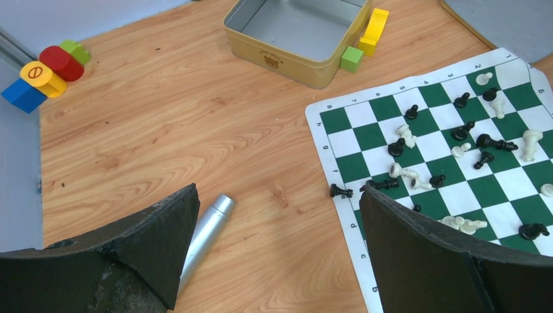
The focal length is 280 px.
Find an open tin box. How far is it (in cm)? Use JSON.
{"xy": [297, 39], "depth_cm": 46.6}
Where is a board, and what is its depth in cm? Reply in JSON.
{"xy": [385, 107], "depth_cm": 40.4}
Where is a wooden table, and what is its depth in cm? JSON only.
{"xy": [195, 130], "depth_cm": 42.2}
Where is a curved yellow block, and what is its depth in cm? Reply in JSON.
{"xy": [374, 29], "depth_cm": 45.0}
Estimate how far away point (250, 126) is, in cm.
41.6
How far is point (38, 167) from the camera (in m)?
0.460
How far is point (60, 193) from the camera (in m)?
0.403
